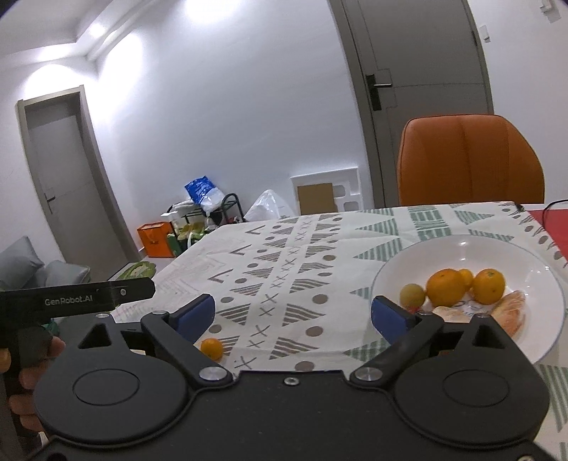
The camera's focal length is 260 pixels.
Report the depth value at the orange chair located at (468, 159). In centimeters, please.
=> About 61.6cm.
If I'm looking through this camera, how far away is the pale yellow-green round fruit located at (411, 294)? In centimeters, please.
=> Depth: 24.2cm.
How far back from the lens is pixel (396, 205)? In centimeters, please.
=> Pixel (396, 205) sits about 166.1cm away.
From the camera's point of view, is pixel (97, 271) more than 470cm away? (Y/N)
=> N
